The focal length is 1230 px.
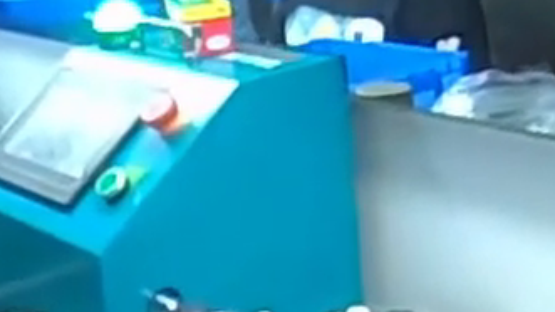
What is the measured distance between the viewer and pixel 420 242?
1171 millimetres

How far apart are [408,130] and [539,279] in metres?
0.18

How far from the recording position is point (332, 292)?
1.22m

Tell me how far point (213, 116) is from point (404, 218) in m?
0.21

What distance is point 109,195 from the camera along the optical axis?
1.07 m

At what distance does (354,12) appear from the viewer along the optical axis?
2379 mm

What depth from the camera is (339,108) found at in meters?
1.20

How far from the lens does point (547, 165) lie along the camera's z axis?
1095 mm

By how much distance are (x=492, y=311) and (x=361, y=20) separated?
118.6 cm

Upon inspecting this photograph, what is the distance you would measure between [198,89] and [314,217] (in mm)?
172

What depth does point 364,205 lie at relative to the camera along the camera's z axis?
120.9 centimetres

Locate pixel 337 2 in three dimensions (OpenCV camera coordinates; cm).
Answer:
(11.8, -29.9, 239.9)

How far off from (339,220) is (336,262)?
1.63 inches

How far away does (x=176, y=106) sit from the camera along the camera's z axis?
1.12m

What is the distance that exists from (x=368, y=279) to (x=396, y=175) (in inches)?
4.63

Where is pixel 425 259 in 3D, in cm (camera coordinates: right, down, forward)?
(13.8, 9.7, 117.3)

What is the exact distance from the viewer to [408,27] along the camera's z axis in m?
2.34

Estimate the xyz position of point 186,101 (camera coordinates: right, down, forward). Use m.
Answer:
(-0.084, -0.051, 1.145)
